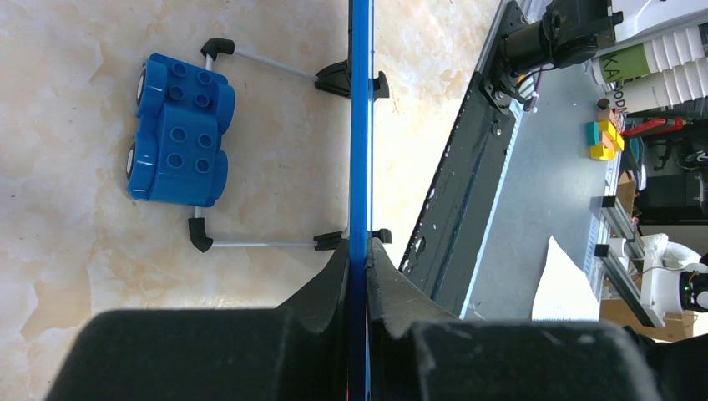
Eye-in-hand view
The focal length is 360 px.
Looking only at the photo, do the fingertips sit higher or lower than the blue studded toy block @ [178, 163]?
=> lower
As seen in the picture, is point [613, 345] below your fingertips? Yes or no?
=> yes
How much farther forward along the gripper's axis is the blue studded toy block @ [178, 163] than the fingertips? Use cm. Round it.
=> 8 cm
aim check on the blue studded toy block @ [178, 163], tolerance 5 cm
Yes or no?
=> no
